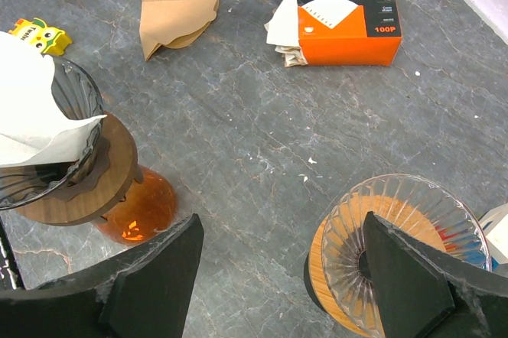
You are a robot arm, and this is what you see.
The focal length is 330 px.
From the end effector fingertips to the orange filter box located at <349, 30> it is 347 mm.
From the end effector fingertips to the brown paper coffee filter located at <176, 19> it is 442 mm.
